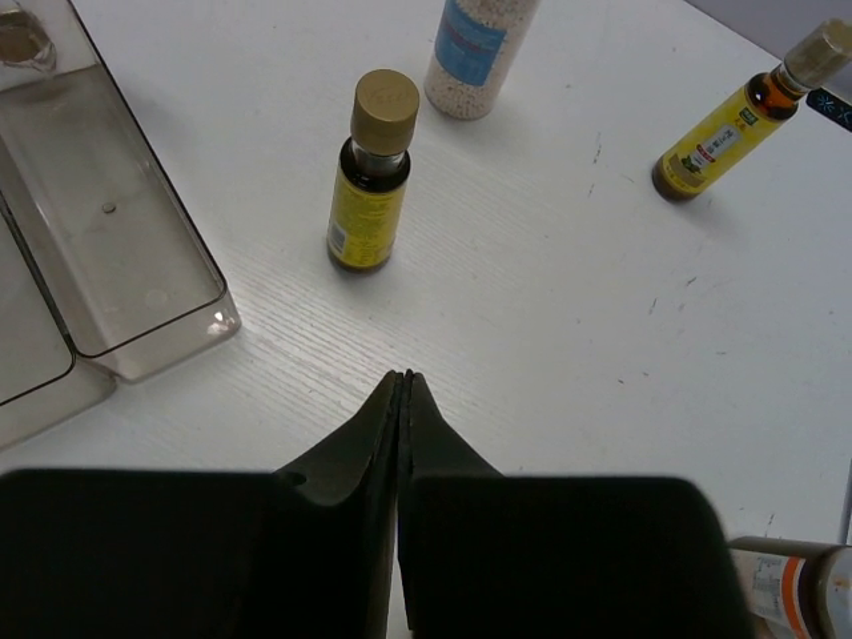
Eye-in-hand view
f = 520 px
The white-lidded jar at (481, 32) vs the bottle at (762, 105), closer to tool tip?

the white-lidded jar

